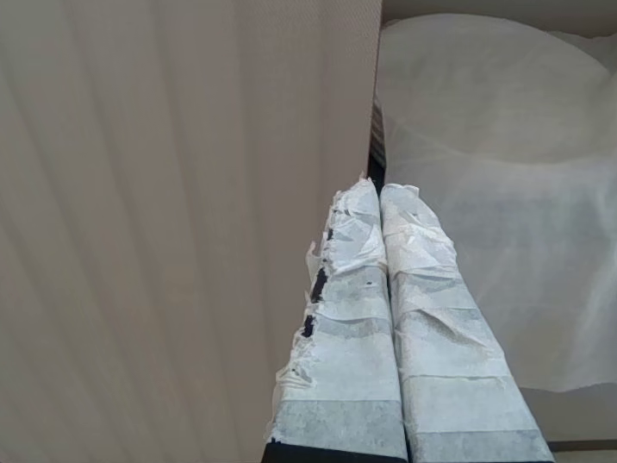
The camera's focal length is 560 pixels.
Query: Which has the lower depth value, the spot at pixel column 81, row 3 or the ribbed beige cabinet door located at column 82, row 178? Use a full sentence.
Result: The spot at pixel column 81, row 3 and the ribbed beige cabinet door located at column 82, row 178 differ in depth, and the closer of them is the spot at pixel column 81, row 3.
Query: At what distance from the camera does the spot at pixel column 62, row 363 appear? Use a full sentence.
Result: In this image, the depth of the spot at pixel column 62, row 363 is roughly 20.4 inches.
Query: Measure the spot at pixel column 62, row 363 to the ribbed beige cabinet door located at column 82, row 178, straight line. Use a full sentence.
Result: The 3D distance between the spot at pixel column 62, row 363 and the ribbed beige cabinet door located at column 82, row 178 comes to 8.9 inches.
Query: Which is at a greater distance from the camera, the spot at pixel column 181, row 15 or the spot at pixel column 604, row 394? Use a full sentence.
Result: Ranking the spot at pixel column 181, row 15 and the spot at pixel column 604, row 394 by depth, the farther comes out as the spot at pixel column 604, row 394.
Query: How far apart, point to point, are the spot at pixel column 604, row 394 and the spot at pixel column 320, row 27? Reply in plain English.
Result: Straight-line distance, the spot at pixel column 604, row 394 to the spot at pixel column 320, row 27: 20.8 inches.
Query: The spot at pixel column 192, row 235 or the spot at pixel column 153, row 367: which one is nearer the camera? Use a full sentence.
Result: Looking at the spot at pixel column 192, row 235 and the spot at pixel column 153, row 367, what sits nearer the lens is the spot at pixel column 192, row 235.
